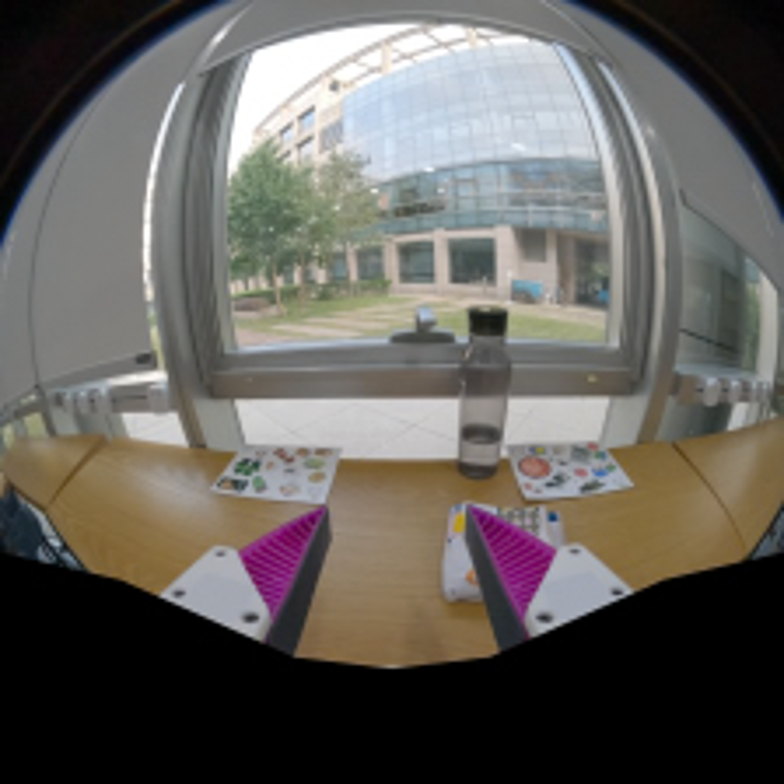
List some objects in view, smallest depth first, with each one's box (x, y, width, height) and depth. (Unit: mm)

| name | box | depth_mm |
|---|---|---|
| clear water bottle | [458, 308, 53, 172] | 384 |
| sticker sheet | [508, 441, 126, 59] | 446 |
| sticker sheet | [210, 444, 130, 60] | 486 |

